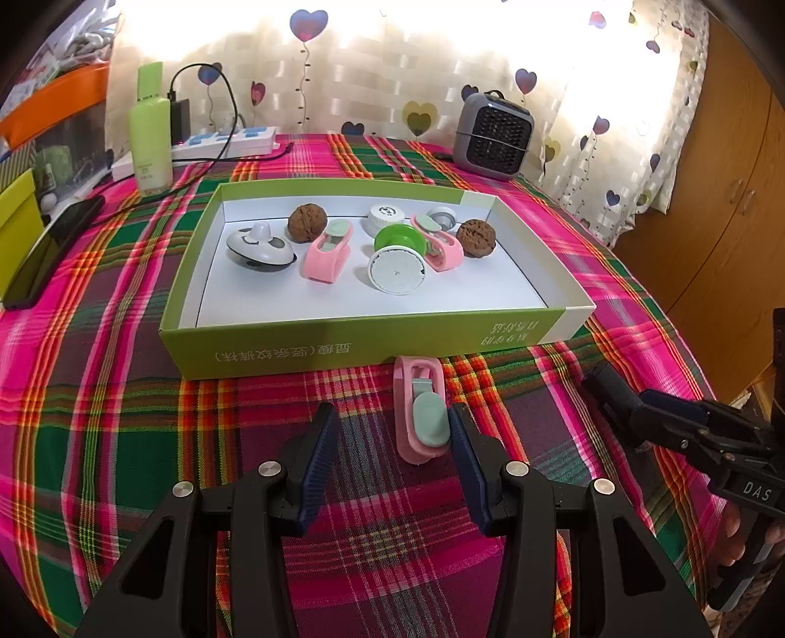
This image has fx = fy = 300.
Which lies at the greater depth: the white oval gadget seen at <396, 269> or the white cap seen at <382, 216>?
the white cap

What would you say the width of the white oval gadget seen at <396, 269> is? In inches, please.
1.3 inches

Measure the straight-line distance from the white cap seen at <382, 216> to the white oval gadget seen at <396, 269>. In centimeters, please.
6.4 centimeters

